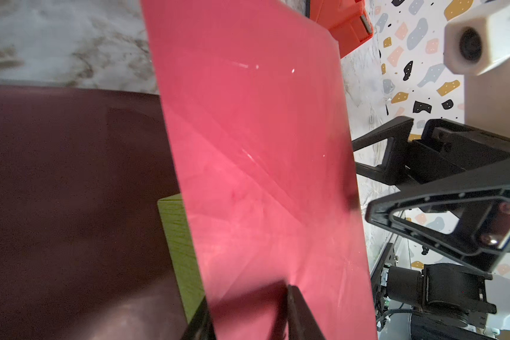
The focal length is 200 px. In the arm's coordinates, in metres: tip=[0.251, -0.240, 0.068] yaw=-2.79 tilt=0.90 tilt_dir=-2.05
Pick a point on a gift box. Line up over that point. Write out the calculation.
Gift box: at (174, 246)
Going straight down, the gripper lands at: (253, 303)
Error right in the image ≈ -0.015 m
Error up in the image ≈ 0.019 m
Image right, in the arm's axes = (cos(yaw), sin(yaw)) = (cos(-2.79), sin(-2.79)) = (-0.939, -0.344)
Image up, in the arm's axes = (-sin(yaw), cos(yaw)) = (0.344, -0.939)
Move = error right × image right + error up × image up = -0.015 × (-0.939, -0.344) + 0.019 × (0.344, -0.939) = (0.021, -0.013) m
New position = tip + move = (0.251, -0.240) + (0.021, -0.013) = (0.272, -0.253) m
Distance to move = √(0.021² + (-0.013)²) = 0.025 m
Lined up already (within 0.02 m)? 0.025 ≥ 0.02, so no
